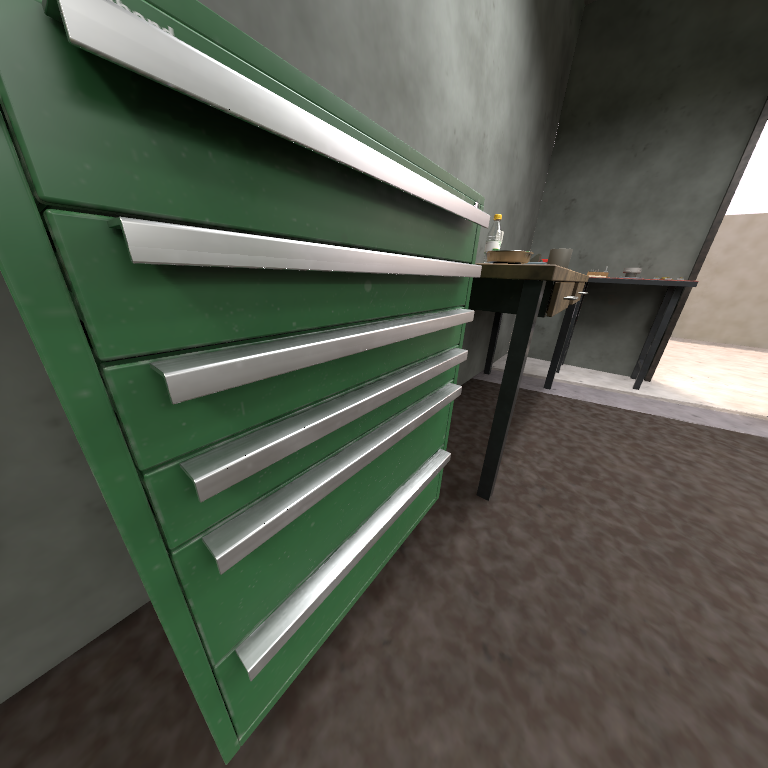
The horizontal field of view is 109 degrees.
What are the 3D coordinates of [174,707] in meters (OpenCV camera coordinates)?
(-0.414, 0.639, 0.537)

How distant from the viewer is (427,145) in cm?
109.1

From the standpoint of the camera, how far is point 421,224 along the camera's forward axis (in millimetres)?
429

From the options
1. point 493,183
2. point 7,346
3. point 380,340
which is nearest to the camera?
point 380,340

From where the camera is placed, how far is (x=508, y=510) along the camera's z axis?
40.44 inches

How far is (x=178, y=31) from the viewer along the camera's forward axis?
173 millimetres

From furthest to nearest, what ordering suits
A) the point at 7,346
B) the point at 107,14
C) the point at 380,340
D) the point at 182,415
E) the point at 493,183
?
the point at 493,183
the point at 7,346
the point at 380,340
the point at 182,415
the point at 107,14

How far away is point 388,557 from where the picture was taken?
0.691 metres

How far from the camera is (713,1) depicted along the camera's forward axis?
1.783 m

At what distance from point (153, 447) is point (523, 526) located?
110.6cm

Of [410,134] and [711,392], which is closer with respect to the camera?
[410,134]

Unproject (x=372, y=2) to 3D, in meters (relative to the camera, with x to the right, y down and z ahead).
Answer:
(-0.032, -1.056, 0.752)

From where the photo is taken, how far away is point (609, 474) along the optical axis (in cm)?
124.5

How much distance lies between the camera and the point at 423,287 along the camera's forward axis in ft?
1.585

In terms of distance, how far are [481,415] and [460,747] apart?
139.1cm

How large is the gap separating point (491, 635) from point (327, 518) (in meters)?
0.581

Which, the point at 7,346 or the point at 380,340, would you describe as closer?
the point at 380,340

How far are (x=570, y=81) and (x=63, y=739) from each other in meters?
4.229

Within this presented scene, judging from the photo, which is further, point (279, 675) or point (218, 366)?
point (279, 675)

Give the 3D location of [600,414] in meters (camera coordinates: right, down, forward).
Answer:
(1.440, 0.203, 1.807)

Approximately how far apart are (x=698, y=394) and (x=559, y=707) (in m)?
2.823

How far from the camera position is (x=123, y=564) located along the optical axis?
0.635 meters

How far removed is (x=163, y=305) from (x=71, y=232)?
0.056m
